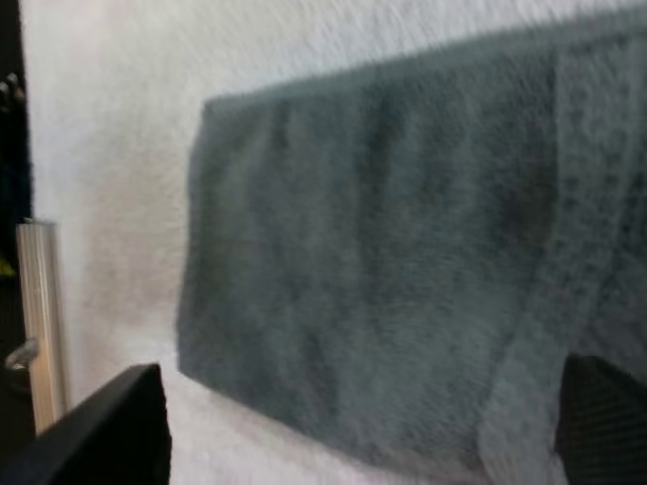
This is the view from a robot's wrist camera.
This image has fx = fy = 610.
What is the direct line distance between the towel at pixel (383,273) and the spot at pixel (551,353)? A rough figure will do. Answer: 7 centimeters
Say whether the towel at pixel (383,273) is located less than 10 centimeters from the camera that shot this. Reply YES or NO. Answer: NO
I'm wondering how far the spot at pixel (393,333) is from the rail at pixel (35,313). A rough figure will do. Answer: 52 centimeters
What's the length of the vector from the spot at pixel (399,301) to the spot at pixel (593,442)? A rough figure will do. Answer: 16 centimeters
